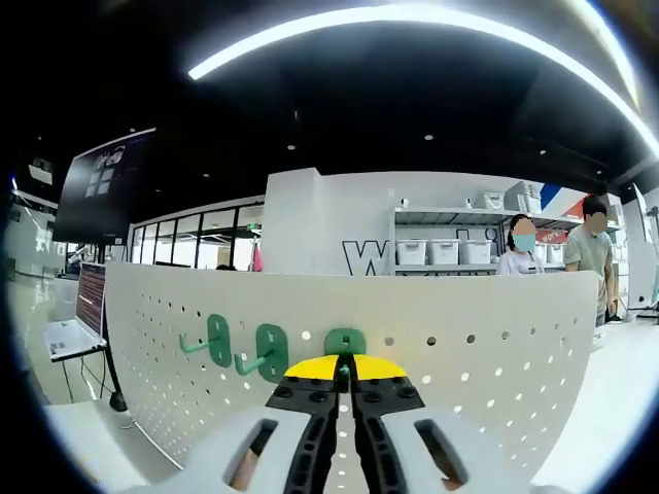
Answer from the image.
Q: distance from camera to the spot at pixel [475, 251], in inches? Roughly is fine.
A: 74 in
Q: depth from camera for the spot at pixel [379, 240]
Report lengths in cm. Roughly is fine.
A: 260 cm
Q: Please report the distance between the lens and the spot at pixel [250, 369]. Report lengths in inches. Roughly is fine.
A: 4 in
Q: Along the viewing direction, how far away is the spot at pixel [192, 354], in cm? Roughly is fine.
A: 15 cm
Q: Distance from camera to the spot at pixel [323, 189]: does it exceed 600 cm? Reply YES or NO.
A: NO
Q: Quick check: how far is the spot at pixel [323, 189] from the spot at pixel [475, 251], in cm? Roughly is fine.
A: 203 cm
